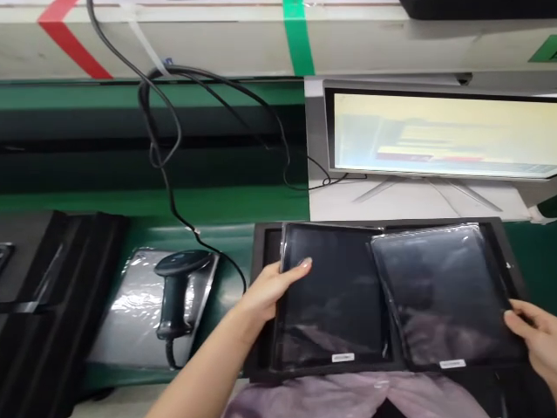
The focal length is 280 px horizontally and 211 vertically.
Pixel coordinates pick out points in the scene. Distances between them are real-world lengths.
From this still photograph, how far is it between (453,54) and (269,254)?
0.420 metres

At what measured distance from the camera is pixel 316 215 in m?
0.586

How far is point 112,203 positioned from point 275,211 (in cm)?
32.1

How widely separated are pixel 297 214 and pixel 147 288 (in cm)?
33.1

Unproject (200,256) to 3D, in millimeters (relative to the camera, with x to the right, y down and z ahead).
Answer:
(-132, 111, 528)

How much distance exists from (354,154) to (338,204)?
0.530 ft

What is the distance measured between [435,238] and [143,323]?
524 mm

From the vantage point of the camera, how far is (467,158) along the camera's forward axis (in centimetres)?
40.8

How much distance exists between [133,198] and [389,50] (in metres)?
0.587

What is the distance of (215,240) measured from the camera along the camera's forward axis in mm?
631

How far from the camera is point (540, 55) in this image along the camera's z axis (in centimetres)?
18.4

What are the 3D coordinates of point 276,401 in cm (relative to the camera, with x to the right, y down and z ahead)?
(0.0, 27.2, 29.9)

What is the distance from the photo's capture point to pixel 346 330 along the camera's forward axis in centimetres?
51.9

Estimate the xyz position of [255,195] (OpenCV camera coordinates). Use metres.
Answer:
(-0.042, -0.036, 0.591)

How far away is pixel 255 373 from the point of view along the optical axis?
1.318ft

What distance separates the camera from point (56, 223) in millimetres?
554

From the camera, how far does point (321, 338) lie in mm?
494

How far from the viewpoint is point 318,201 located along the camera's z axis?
599mm
